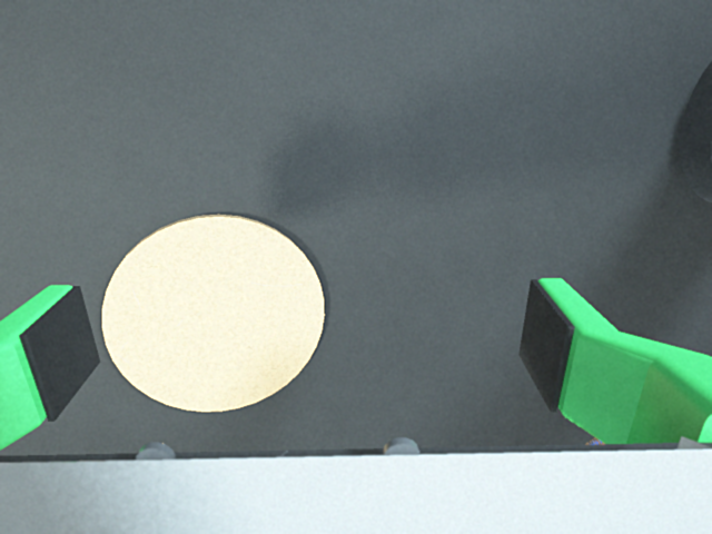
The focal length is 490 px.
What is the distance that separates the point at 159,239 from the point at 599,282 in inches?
8.66

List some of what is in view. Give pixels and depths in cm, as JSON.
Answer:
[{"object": "coaster", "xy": [213, 313], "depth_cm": 20.2}]

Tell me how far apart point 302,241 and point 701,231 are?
225 mm

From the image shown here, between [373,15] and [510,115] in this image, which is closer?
[373,15]

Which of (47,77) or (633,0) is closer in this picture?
(47,77)

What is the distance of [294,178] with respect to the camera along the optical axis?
0.197 m

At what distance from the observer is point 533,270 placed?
0.248 metres

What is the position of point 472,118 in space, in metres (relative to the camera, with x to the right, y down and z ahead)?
(0.050, -0.064, 0.211)

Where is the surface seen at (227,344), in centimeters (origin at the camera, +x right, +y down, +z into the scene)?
(-5.5, 3.3, 20.8)

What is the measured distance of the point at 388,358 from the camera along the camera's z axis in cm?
24.0

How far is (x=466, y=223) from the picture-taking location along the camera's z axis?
8.94 inches

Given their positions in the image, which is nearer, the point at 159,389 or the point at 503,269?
the point at 159,389

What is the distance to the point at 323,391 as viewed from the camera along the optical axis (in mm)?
235

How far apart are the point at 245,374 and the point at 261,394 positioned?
1.3 cm

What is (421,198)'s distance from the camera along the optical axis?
0.216 m

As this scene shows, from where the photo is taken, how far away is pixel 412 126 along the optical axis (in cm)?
20.4

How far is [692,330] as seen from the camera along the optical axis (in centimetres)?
29.8

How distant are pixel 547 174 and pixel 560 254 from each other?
0.044 m
